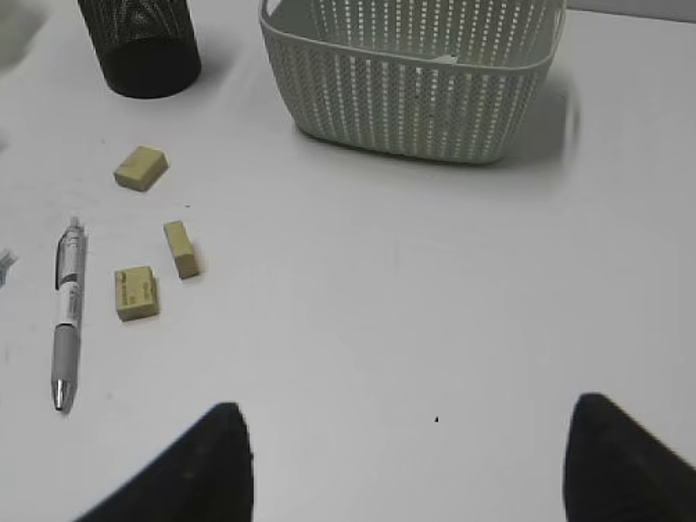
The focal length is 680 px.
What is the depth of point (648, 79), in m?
0.586
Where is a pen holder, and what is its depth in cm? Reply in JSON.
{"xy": [143, 38], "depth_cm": 51.3}
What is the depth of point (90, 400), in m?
0.377
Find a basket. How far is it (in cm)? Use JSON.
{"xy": [433, 79], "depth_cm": 44.1}
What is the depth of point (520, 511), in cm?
34.8
